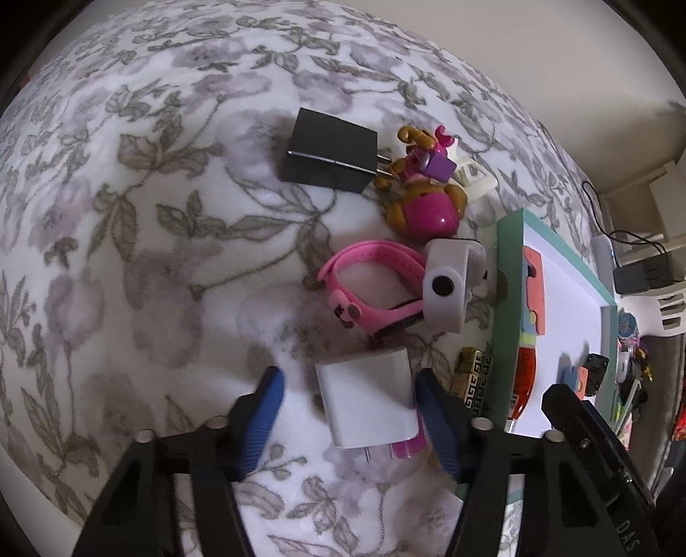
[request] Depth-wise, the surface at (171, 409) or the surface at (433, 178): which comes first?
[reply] The surface at (171, 409).
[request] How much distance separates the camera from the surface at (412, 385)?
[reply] Approximately 4.3 inches.
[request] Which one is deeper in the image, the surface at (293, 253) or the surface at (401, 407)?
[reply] The surface at (293, 253).
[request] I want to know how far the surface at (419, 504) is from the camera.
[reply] Approximately 5.3 inches.
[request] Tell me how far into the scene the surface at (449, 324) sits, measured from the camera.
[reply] Approximately 4.6 inches.
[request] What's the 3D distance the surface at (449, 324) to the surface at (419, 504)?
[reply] Approximately 5.0 inches.
